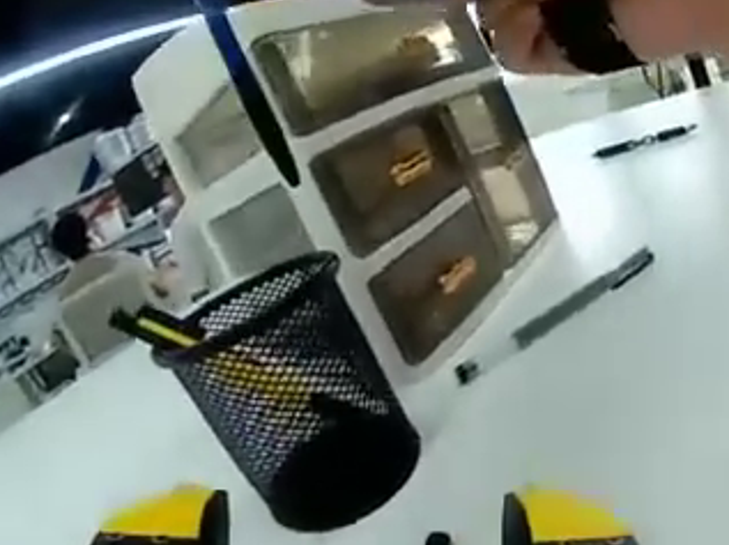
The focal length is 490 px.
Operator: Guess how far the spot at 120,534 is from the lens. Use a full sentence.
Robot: From the lens, the spot at 120,534 is about 0.08 metres away.
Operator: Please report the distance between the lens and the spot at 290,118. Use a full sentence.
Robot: From where the picture was taken, the spot at 290,118 is about 0.24 metres away.
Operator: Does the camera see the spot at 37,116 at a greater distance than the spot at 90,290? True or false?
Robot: True
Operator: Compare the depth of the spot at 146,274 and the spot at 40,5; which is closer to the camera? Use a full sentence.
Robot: Between the spot at 146,274 and the spot at 40,5, the lens is nearest to the spot at 146,274.
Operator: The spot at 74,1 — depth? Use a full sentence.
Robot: From the viewpoint of this photo, the spot at 74,1 is 2.45 metres away.
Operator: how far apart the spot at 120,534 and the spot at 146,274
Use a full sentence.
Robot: The vector from the spot at 120,534 to the spot at 146,274 has a length of 1.90 metres.
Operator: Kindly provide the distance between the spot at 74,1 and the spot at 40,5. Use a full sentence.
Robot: The distance separating the spot at 74,1 and the spot at 40,5 is roughly 0.28 metres.
